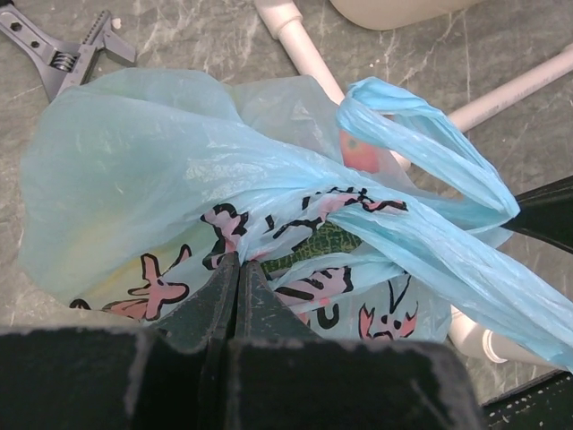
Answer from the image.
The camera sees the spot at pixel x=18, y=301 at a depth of 27.5 cm.
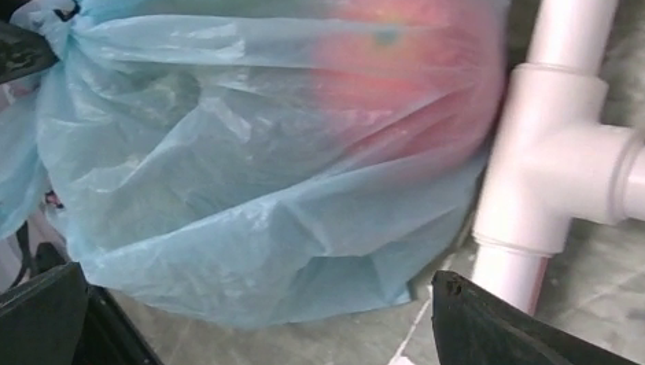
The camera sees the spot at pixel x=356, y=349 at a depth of 30.6 cm.
